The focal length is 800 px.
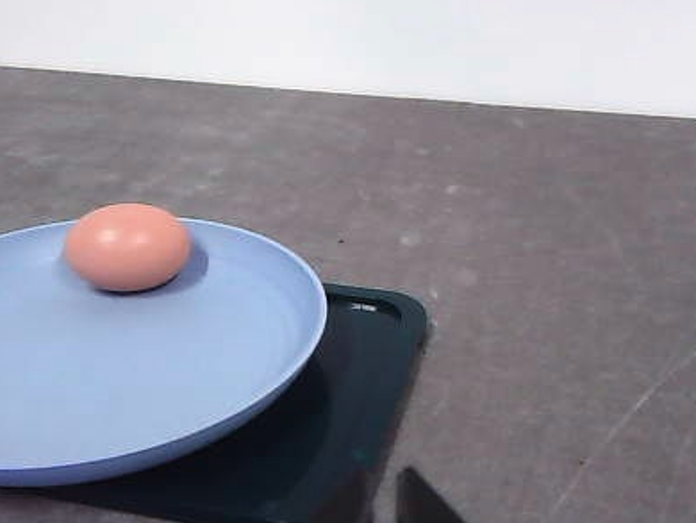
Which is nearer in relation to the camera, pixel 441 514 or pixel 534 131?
pixel 441 514

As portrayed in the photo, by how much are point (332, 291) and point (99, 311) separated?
11.3cm

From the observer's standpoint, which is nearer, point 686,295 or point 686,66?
point 686,295

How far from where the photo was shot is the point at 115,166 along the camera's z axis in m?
0.576

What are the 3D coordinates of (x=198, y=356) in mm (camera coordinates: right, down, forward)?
(-66, 42, 360)

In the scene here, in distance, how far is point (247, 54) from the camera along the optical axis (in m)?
0.742

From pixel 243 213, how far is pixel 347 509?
415mm

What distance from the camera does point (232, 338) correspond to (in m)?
0.369

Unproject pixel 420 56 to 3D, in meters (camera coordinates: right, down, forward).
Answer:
(0.063, -0.178, 0.709)

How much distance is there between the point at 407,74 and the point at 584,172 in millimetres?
210

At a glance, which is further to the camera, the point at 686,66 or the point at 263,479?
the point at 686,66

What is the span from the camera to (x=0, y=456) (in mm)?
303

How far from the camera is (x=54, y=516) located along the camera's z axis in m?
0.287

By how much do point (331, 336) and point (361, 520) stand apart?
0.280 metres

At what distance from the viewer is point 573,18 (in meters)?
0.667

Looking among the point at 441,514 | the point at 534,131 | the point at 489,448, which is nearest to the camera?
the point at 441,514

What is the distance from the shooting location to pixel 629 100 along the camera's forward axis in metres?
0.686

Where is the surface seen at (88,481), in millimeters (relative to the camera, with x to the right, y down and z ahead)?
(-88, 75, 276)

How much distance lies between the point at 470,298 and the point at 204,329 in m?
0.138

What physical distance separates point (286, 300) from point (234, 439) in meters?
0.085

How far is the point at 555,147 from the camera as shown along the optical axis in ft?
2.035

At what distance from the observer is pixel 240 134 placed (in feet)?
2.095

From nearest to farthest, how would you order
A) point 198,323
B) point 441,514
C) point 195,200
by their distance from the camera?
point 441,514 < point 198,323 < point 195,200
